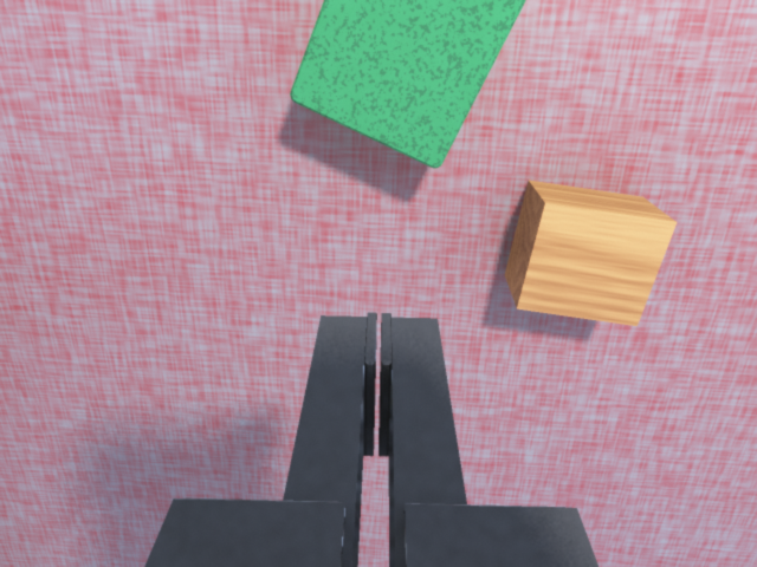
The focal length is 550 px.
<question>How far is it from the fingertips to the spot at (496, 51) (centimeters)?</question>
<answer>16.1 centimetres</answer>
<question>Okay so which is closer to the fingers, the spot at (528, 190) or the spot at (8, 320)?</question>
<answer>the spot at (528, 190)</answer>
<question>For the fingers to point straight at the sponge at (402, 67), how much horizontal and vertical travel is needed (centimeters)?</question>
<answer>right: 0.8 centimetres, up: 3.2 centimetres</answer>
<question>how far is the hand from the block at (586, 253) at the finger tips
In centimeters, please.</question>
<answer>17.6 centimetres</answer>
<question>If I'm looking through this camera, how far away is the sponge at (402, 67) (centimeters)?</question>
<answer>21.8 centimetres</answer>
